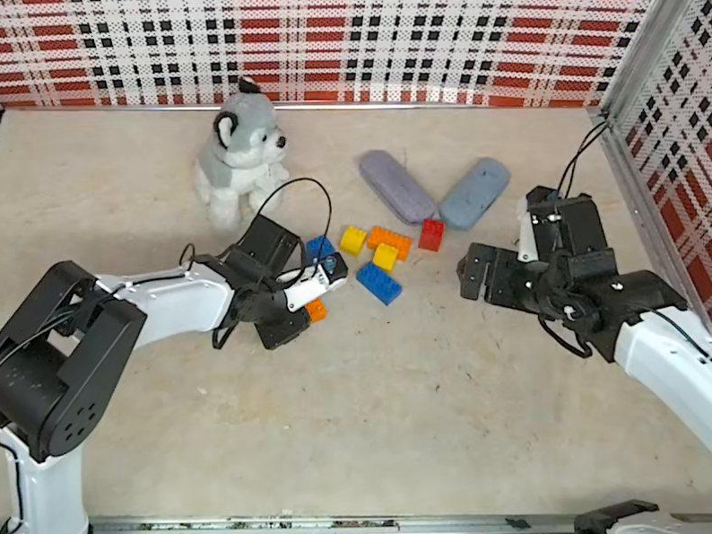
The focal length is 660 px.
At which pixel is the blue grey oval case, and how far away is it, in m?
(485, 179), 1.090 m
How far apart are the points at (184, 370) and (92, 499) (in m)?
0.19
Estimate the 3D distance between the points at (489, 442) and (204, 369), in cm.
39.2
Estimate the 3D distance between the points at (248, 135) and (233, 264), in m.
0.23
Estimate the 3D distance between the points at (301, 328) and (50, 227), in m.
0.48
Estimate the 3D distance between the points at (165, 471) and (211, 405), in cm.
9.9
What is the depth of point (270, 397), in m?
0.89
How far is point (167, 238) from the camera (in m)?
1.07
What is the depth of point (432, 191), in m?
1.11
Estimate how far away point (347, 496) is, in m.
0.82
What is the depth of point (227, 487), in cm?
82.1
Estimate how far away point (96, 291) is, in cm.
55.3
